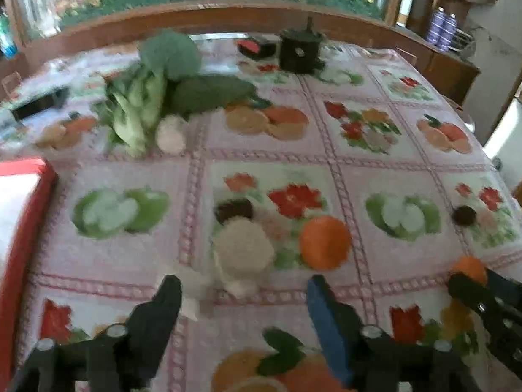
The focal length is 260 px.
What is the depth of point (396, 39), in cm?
87.3
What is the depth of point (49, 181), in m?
0.18
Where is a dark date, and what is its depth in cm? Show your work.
Position in the image: (233, 210)
Edge pixels: (214, 214), (253, 207)
Size in the image = √((253 − 214)² + (214 − 207)²) = 40 px
Real size ≈ 2.7 cm
Depth = focal length × real size / size in the image = 260 × 2.7 / 40 = 17.6 cm
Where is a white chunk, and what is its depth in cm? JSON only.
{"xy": [188, 289], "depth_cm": 14.7}
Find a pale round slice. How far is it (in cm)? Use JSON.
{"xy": [243, 247], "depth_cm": 14.3}
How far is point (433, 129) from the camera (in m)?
0.26
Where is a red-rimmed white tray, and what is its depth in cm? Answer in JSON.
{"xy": [23, 243], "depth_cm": 14.3}
